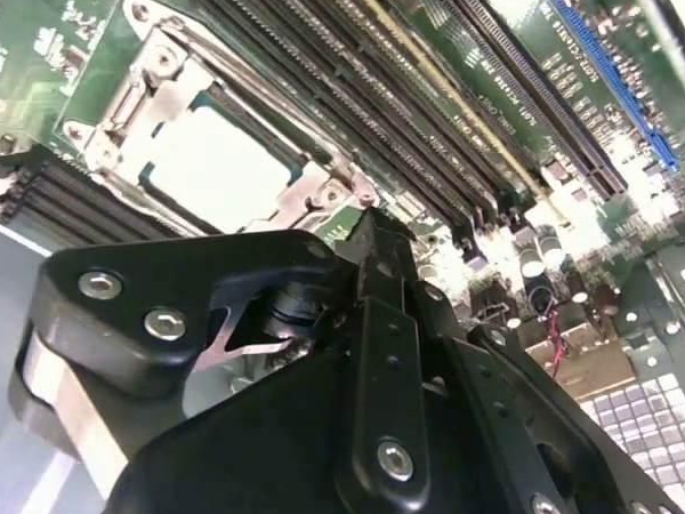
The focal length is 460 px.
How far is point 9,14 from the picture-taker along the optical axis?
14.1cm

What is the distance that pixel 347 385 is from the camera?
77mm

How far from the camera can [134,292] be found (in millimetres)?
73

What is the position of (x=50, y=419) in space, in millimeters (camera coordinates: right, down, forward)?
(-49, 28, 76)

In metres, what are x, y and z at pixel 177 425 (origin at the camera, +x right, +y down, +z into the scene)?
(-0.023, 0.023, 0.063)

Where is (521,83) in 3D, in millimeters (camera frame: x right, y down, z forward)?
(52, -51, 131)

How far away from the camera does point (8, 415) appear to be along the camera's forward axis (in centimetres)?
16.4

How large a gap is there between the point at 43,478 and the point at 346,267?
14.0 cm

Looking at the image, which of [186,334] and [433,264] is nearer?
[186,334]

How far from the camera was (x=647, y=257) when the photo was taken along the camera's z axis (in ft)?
0.58

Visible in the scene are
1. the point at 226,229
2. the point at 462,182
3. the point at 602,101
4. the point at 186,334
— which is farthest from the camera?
the point at 226,229

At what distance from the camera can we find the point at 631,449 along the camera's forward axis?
16.1 cm

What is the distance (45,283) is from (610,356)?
0.20 metres

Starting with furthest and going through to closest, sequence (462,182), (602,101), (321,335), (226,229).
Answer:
(226,229), (462,182), (602,101), (321,335)

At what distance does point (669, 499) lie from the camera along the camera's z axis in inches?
3.21

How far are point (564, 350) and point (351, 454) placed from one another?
167 millimetres

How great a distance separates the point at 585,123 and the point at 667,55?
0.09 m

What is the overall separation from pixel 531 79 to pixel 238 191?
0.10 m

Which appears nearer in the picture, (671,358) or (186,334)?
(186,334)

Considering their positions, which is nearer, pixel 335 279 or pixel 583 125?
pixel 335 279

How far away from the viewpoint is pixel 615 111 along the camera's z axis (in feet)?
0.46

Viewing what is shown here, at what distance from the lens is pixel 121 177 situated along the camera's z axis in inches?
6.80

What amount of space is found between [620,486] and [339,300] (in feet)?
0.22
